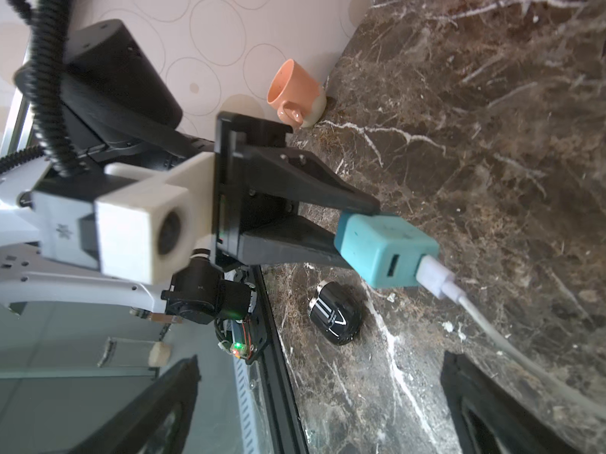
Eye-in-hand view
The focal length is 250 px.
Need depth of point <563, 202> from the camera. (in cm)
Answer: 18.1 cm from the camera.
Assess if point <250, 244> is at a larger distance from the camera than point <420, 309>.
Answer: no
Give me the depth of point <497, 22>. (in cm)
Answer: Point <497, 22> sits about 27.0 cm away.
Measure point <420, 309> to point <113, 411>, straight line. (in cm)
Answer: Approximately 297.3 cm.
